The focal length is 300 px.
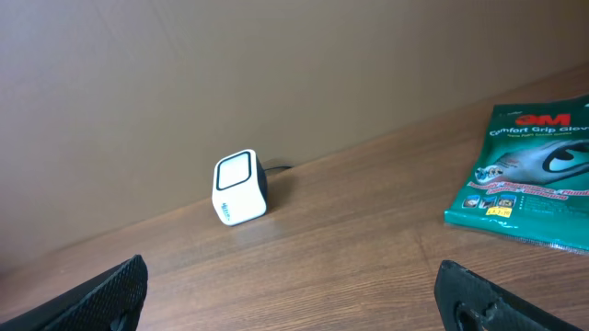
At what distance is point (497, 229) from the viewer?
30.0cm

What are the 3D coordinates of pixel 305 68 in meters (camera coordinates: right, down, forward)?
(0.025, -0.181, 0.562)

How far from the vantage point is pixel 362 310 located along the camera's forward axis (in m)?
0.291

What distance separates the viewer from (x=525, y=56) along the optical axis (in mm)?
541

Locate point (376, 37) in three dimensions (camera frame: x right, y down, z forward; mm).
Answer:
(153, -229, 534)

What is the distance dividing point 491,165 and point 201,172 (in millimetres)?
543

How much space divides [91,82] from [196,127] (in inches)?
8.60

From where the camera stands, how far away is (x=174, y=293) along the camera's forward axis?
1.421 feet

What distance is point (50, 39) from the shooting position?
0.550m

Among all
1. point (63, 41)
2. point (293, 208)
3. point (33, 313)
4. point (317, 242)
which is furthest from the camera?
point (63, 41)

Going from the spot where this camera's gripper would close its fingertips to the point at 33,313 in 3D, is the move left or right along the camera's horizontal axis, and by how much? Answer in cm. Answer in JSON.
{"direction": "left", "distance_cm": 5.2}

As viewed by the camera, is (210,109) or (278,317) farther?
(210,109)

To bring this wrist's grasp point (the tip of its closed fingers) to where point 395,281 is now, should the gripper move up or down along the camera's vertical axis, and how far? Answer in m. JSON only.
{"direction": "down", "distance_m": 0.085}

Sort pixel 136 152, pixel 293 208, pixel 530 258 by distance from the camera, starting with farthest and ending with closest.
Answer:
1. pixel 136 152
2. pixel 293 208
3. pixel 530 258

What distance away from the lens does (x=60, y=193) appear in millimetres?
707

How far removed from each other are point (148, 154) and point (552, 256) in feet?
2.228

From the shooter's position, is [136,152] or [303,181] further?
[136,152]

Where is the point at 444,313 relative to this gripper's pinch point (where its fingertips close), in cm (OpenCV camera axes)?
(4.7, 1.0, -0.5)

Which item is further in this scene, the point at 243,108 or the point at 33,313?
the point at 243,108

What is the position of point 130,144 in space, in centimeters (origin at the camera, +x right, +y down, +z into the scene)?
(-35.0, -4.3, 64.5)

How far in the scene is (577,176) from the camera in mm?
311

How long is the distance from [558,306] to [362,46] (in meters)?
0.458

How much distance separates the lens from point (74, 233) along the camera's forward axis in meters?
0.761

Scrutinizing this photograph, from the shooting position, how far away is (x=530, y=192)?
0.313 meters

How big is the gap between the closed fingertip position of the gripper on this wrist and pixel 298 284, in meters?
0.281

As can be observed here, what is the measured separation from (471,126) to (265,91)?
0.375m

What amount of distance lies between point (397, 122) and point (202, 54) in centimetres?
40.2
